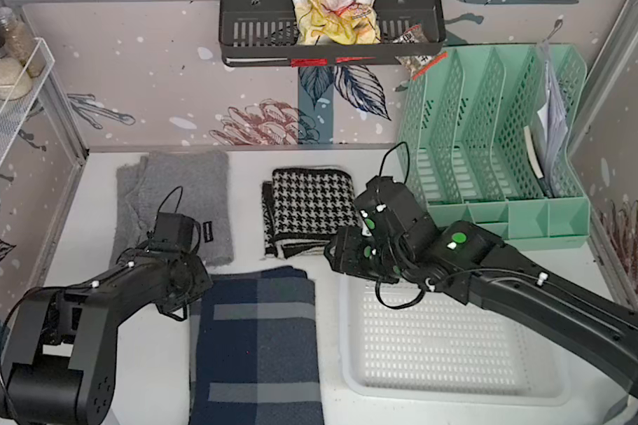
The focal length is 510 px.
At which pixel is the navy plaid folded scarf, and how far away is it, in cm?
(257, 382), 85.7 cm
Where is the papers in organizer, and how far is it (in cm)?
(545, 141), 94.2 cm
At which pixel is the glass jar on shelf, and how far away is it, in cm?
(18, 40), 86.5 cm
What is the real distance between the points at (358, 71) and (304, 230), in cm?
39.4
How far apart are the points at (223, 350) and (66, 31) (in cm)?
72.7
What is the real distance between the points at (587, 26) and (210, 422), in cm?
106.2
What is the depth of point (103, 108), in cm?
120.1
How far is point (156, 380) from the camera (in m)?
0.877
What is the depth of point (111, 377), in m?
0.517
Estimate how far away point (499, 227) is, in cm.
101.4
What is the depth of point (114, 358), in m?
0.520
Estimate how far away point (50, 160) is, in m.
1.164
